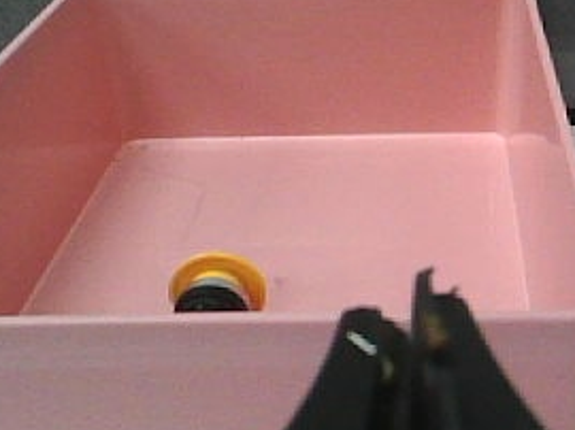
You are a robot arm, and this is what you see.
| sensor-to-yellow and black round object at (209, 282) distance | 0.411 metres. |
